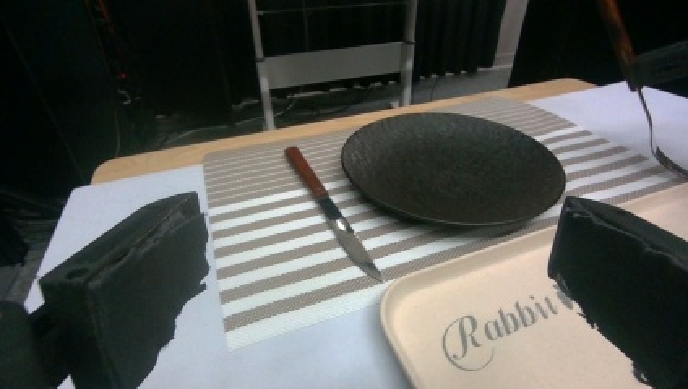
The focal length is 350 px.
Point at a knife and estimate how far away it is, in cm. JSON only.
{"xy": [338, 222], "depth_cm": 30.0}
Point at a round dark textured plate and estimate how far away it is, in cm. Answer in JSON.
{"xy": [448, 167], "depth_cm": 35.9}
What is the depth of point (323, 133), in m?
0.483
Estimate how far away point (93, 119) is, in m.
1.226
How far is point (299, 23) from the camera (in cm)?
184.7
